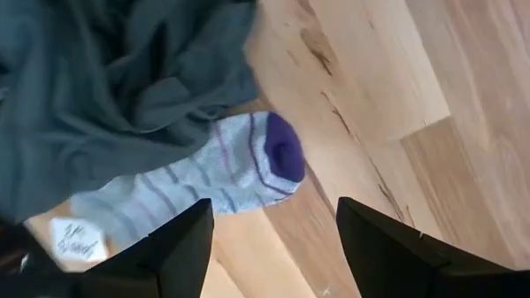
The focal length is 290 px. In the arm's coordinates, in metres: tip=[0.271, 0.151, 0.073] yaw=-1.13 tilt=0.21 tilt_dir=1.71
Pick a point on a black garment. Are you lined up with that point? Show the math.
Black garment: at (121, 72)
Spot straight below the gripper: (292, 159)
Gap right in the picture ≈ -0.087 m
Gap up in the picture ≈ 0.049 m
Picture right, in the arm's axes = (cos(yaw), sin(yaw)) = (cos(-1.13), sin(-1.13)) = (0.427, -0.904)
Picture up, in the arm's axes = (-sin(yaw), cos(yaw)) = (0.904, 0.427)
Move = gap right * picture right + gap up * picture up = -0.087 * (0.427, -0.904) + 0.049 * (0.904, 0.427) = (0.007, 0.100) m
New position = tip + move = (0.271, 0.151) + (0.007, 0.100) = (0.278, 0.251) m
Distance to move = sqrt(0.007^2 + 0.100^2) = 0.100 m
Lined up (within 0.02 m)? 0.100 >= 0.02, so no
